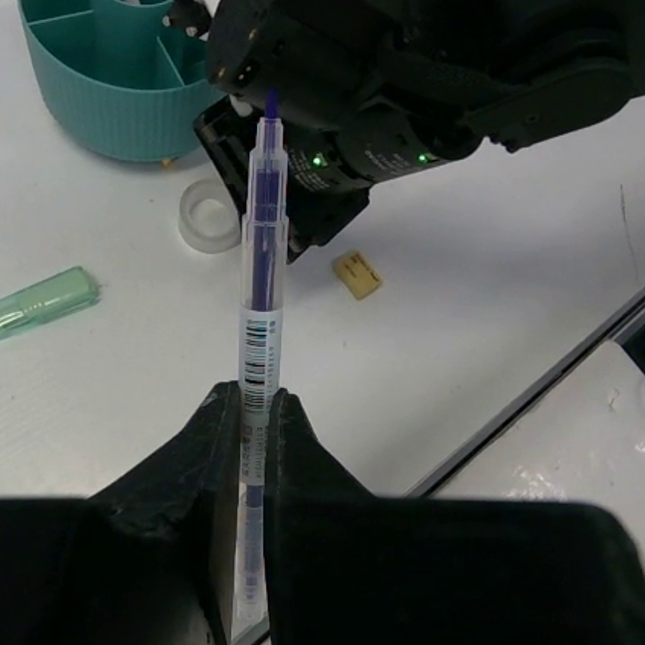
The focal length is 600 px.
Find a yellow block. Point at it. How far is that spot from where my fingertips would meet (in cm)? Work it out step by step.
Where the fingertips would meet: at (257, 402), depth ≈ 14.9 cm
Yellow block: at (350, 268), depth ≈ 44.9 cm
Ahead = object depth − fingertip depth = 44.9 − 14.9 = 30.0 cm
Right of the fingertips ≈ 5.8 cm
Down from the fingertips ≈ -6.7 cm
Total distance = √(ahead² + right² + down²) = √(30.0² + 5.8² + (-6.7)²) = 31.3 cm
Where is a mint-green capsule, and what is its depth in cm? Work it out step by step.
Pixel: (66, 292)
Edge pixels: (24, 290), (39, 325)
Span in the image = √((39 − 24)² + (325 − 290)²) = 38 px
Physical span ≈ 2.6 cm
Distance = focal length × physical span / span in the image = 600 × 2.6 / 38 = 41.1 cm
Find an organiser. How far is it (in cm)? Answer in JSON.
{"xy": [104, 64], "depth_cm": 40.2}
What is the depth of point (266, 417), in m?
0.130
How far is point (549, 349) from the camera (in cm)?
47.8
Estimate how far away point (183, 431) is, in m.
0.110
